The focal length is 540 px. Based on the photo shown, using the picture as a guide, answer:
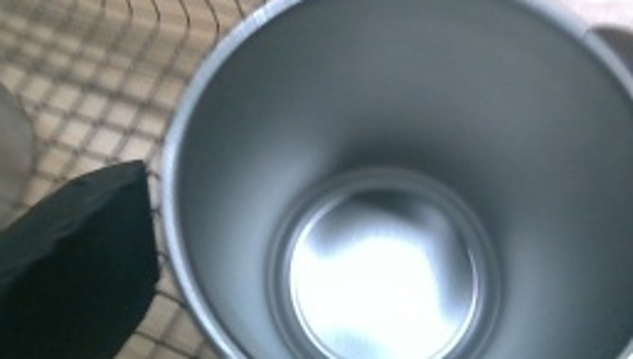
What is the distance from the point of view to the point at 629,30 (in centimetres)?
21.8

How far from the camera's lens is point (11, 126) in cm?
19.3

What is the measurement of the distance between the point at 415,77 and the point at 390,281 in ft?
0.171

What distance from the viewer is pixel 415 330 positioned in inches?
5.20

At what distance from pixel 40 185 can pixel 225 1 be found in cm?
10.5

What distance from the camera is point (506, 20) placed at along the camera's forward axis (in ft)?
0.312

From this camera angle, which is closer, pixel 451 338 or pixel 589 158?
pixel 589 158

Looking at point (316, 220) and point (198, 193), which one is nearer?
point (198, 193)

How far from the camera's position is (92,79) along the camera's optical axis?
8.71 inches

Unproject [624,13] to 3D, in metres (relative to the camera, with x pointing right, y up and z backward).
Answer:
(0.138, 0.074, -0.222)

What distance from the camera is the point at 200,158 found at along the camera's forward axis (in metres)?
0.093

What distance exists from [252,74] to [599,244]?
0.247 ft

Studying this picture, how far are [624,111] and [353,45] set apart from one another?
0.186 ft

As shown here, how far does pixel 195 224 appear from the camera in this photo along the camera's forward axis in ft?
0.299

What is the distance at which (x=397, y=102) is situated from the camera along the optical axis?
0.128 m

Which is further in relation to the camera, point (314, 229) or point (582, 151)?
point (314, 229)

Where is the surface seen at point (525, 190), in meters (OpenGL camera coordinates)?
(0.049, -0.003, -0.122)

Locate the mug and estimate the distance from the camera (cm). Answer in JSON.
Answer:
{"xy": [390, 259], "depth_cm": 13.9}
